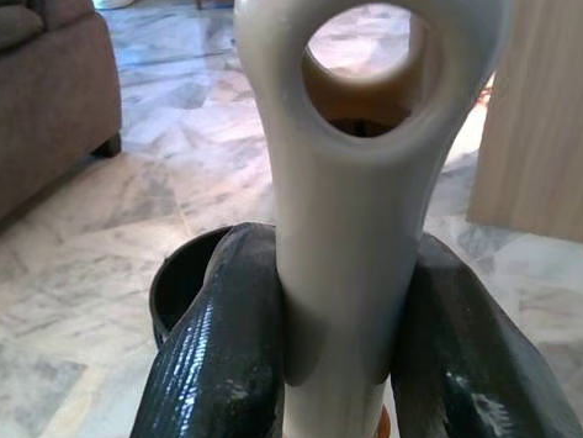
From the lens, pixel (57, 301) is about forty-seven inches away.
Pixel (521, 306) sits forty-three inches from the camera.
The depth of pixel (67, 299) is forty-seven inches.
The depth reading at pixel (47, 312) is forty-six inches.
